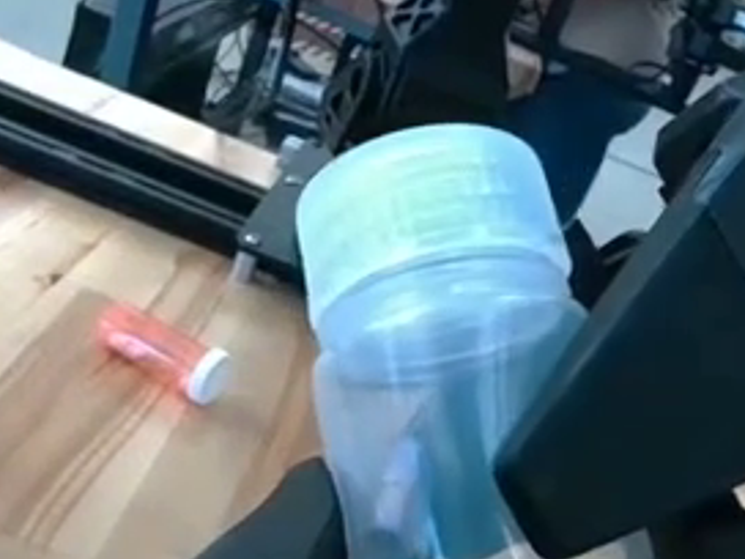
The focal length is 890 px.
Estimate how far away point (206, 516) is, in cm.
36.2
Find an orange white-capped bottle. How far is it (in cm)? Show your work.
Location: (190, 365)
Endpoints: (100, 324), (223, 383)
Apparent size = sqrt((223 - 100)^2 + (383 - 324)^2) = 136 px
Real size: about 6.7 cm
Depth = focal length * real size / apparent size = 890 * 6.7 / 136 = 43.8 cm
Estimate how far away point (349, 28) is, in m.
1.449
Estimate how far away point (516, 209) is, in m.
0.109
